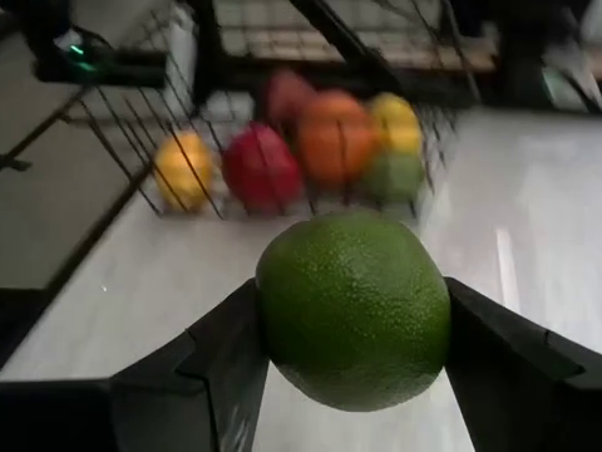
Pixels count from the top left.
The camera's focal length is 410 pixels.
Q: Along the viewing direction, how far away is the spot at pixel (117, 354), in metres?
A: Around 0.296 m.
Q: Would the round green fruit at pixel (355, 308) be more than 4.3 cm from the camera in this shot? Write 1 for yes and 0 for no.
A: 1
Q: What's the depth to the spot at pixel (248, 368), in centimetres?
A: Close to 8.2 cm.
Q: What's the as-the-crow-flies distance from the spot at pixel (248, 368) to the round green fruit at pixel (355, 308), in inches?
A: I get 1.0 in.
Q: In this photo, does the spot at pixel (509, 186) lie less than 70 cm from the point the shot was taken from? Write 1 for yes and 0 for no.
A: 1
